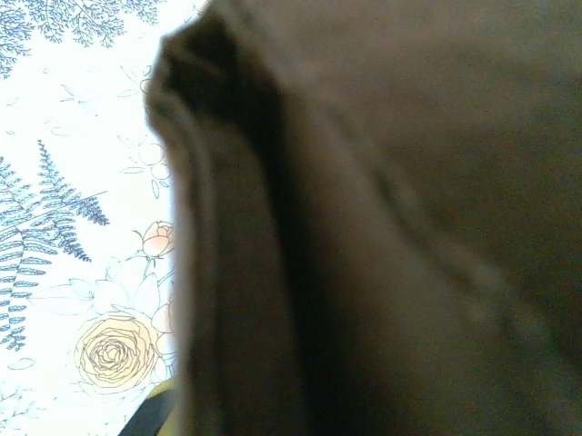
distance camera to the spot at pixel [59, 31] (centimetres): 17.4
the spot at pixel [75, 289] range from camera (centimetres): 16.4
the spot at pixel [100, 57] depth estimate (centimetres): 18.0
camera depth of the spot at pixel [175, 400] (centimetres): 6.1
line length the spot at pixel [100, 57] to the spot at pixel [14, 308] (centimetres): 12.7
